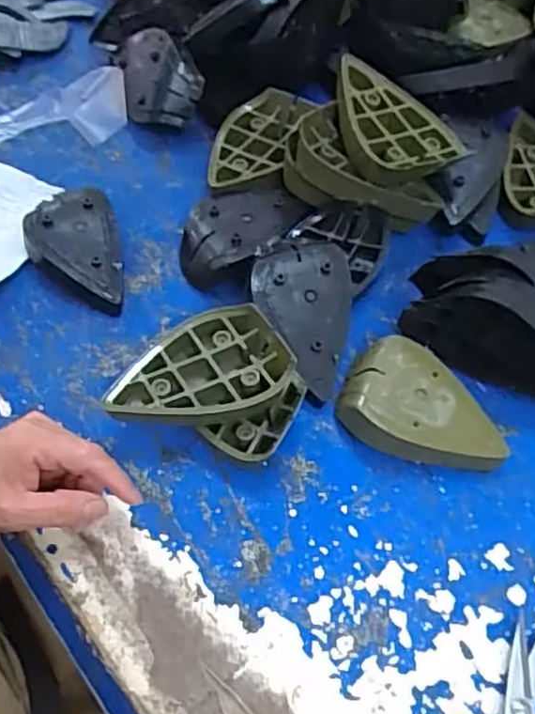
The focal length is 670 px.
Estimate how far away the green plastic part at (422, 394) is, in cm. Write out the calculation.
Opposite edges: (368, 344), (493, 468)
Physical size: about 12.4 cm
Apparent size = sqrt((493 - 368)^2 + (468 - 344)^2) = 176 px
Depth = focal length * physical size / apparent size = 670 * 12.4 / 176 = 47.2 cm
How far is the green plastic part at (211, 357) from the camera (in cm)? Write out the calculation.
Opposite edges: (109, 413), (274, 330)
Physical size: about 12.8 cm
Apparent size = sqrt((274 - 109)^2 + (413 - 330)^2) = 185 px
Depth = focal length * physical size / apparent size = 670 * 12.8 / 185 = 46.4 cm
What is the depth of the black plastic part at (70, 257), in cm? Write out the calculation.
Opposite edges: (91, 187), (91, 306)
Physical size: about 9.6 cm
Apparent size = 306 - 187 = 119 px
Depth = focal length * physical size / apparent size = 670 * 9.6 / 119 = 54.1 cm
